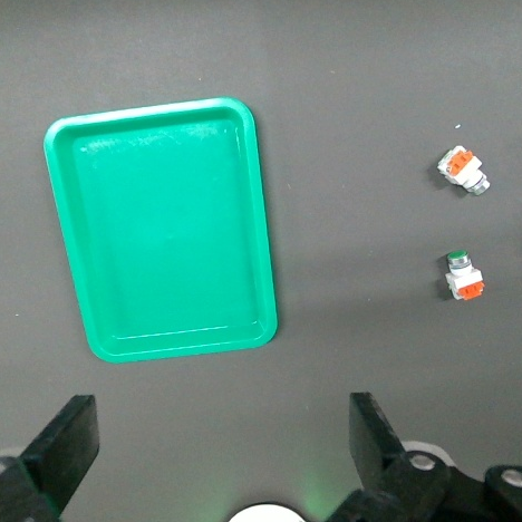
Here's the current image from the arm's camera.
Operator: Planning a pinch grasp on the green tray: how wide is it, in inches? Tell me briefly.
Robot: For the green tray, the width is 10.3 inches.
